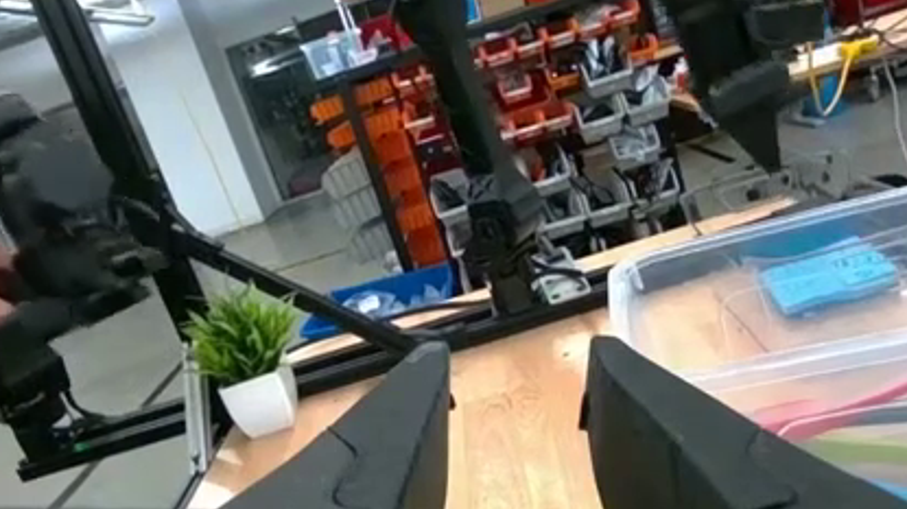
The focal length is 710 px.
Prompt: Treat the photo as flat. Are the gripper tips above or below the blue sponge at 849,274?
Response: Below.

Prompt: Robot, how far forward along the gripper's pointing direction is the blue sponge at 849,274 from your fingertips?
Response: 320 millimetres.

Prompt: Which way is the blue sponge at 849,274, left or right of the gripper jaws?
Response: Right.

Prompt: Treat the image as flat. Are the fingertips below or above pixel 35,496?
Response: Above.

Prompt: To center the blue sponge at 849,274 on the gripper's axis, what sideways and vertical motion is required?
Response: Right 250 millimetres, then down 120 millimetres.

